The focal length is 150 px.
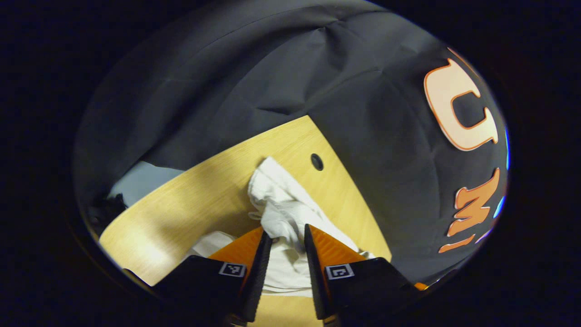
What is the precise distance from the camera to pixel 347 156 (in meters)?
0.508

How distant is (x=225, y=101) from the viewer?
38.3 centimetres

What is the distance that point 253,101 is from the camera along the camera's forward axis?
15.15 inches

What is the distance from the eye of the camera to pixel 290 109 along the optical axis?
428mm

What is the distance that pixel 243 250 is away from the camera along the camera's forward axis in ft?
0.276

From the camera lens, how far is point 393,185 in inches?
17.12

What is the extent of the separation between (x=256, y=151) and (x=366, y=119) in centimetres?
35.2

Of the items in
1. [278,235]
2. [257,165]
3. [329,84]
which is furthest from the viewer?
[329,84]

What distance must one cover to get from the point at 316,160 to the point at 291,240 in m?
0.315

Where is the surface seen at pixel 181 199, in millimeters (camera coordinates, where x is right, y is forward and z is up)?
(-150, 156, -52)

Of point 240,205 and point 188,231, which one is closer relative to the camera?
point 188,231

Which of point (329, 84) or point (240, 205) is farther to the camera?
point (329, 84)

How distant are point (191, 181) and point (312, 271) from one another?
0.198 metres

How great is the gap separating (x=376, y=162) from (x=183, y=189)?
1.762 ft

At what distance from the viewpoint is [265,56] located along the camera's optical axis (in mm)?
281

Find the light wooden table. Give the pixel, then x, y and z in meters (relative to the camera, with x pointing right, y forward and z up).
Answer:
(199, 195), at (-0.131, 0.177, -0.048)

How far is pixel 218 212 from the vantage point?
185 millimetres

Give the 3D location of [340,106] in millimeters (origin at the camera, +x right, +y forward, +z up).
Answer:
(163, 414, 219)
